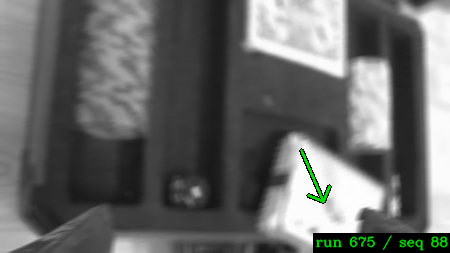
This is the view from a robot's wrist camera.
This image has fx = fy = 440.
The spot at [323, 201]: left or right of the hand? right
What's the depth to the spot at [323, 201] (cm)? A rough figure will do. 29 cm
